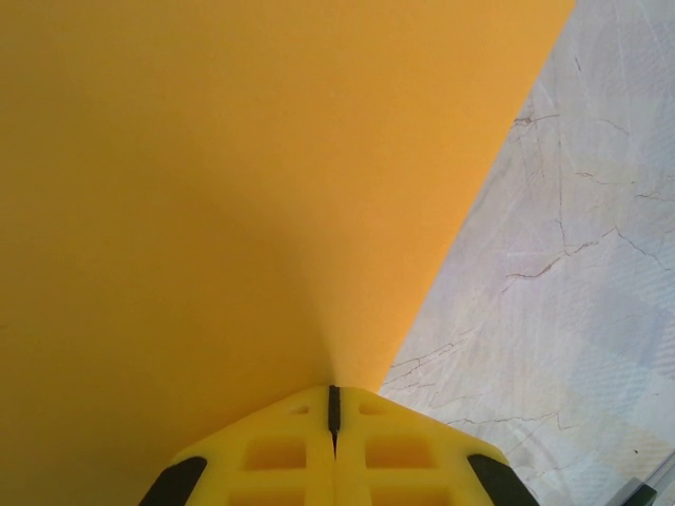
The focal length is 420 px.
camera to point (573, 134) distance pls
I need it in mm. Digits only.

118

How far does the camera sit from point (570, 445), in mm? Digits only.

211

Farther one, point (543, 212) or point (181, 369)?

point (543, 212)

Roughly how much farther back than point (100, 345) is point (537, 458), in mm? Digits only.

128

Give me the depth of point (296, 332). I need it in mm. Digits only.

81

how far point (296, 332) from point (537, 458)
I need it in mm. Digits only.

167

